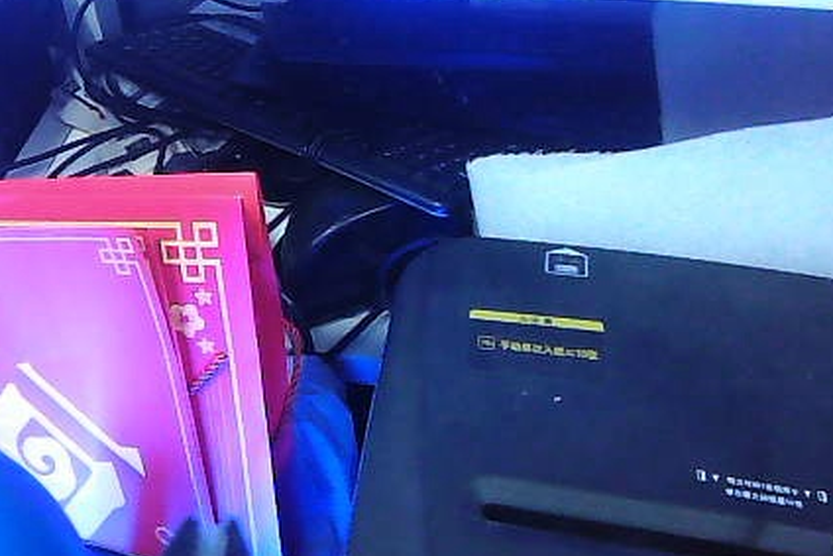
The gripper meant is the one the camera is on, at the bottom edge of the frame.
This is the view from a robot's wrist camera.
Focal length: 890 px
1. How far in front of the end effector tip, along its axis, is the black shredder located at column 635, row 464? A rough figure will do. Reply in plain English.
Only counting the approach direction, the black shredder located at column 635, row 464 is forward of the fingertip plane by 23 cm.
2. What lateral offset separates the black shredder located at column 635, row 464 from the gripper's fingertips? A rough figure will do. Reply in plain English.
The horizontal offset in the image from the tool tip to the black shredder located at column 635, row 464 is 16 cm right.
